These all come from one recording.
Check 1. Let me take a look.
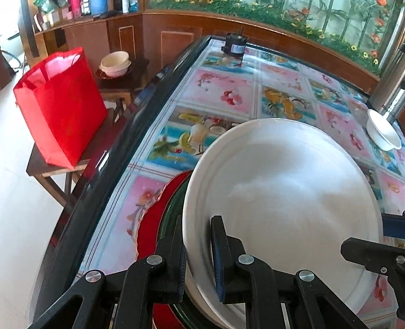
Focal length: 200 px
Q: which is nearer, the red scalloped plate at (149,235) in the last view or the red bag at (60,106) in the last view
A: red scalloped plate
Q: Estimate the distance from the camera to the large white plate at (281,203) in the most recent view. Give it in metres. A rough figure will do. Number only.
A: 0.15
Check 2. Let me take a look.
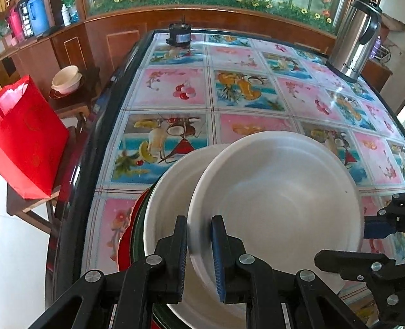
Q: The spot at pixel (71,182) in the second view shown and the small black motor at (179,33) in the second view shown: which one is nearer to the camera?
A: spot at pixel (71,182) in the second view shown
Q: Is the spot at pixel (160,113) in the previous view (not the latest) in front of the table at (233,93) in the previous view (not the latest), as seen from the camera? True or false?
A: True.
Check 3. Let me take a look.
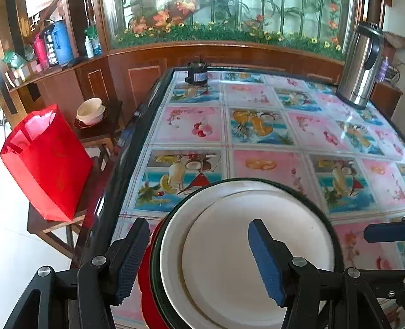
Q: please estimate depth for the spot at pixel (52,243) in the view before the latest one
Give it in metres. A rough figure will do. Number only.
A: 0.18
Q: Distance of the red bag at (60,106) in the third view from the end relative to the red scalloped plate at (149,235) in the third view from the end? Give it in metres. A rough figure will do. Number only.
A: 0.44
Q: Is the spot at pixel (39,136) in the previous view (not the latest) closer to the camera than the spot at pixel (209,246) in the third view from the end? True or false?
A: False.
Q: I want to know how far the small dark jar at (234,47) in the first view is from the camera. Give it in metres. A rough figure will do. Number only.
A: 0.46
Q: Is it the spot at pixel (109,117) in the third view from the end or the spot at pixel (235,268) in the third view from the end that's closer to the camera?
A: spot at pixel (235,268) in the third view from the end
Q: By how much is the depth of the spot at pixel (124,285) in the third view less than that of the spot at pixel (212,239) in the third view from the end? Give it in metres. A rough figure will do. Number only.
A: 0.03
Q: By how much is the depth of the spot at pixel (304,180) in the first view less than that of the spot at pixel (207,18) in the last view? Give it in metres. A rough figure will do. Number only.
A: 0.88
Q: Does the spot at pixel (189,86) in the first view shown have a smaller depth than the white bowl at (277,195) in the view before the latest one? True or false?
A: False.
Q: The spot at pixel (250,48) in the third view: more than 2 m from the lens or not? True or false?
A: False.
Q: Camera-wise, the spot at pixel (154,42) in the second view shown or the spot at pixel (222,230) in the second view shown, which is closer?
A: spot at pixel (222,230) in the second view shown
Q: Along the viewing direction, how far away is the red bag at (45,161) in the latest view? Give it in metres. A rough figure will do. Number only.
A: 0.39
